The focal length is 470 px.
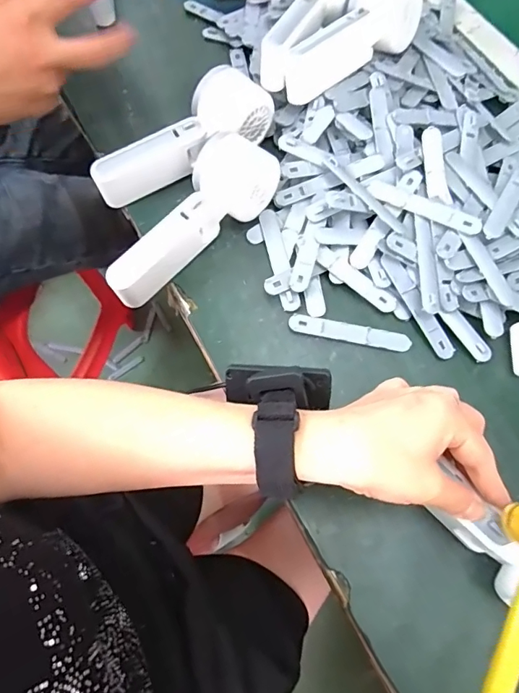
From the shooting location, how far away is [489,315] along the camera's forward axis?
366 millimetres

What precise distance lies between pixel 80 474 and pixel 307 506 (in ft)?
0.502

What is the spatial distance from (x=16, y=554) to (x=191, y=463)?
94mm

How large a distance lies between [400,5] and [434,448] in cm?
40.6

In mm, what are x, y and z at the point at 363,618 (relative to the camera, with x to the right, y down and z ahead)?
(68, 176, 305)

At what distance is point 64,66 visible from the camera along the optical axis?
38.4 centimetres

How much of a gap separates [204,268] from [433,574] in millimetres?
284

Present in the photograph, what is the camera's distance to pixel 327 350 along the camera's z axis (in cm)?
36.9

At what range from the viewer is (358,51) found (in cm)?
42.9

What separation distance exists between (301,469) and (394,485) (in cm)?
4.9

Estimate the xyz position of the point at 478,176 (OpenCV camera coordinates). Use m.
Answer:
(0.188, -0.147, 0.405)

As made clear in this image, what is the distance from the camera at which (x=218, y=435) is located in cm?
26.8

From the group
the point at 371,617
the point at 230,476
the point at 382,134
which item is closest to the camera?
the point at 230,476

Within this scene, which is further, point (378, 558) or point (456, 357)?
point (456, 357)

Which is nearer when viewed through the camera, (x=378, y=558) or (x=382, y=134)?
(x=378, y=558)

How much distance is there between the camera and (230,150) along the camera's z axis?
378 mm

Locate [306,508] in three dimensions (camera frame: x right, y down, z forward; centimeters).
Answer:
(3.3, 11.4, 32.9)

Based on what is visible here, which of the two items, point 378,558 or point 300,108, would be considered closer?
point 378,558

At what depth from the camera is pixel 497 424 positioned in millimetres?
347

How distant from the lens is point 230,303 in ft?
1.254

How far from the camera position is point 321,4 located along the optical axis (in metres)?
0.427

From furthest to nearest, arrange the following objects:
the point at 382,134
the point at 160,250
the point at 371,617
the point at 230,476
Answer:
the point at 382,134, the point at 160,250, the point at 371,617, the point at 230,476

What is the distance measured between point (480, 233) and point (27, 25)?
38.8 cm
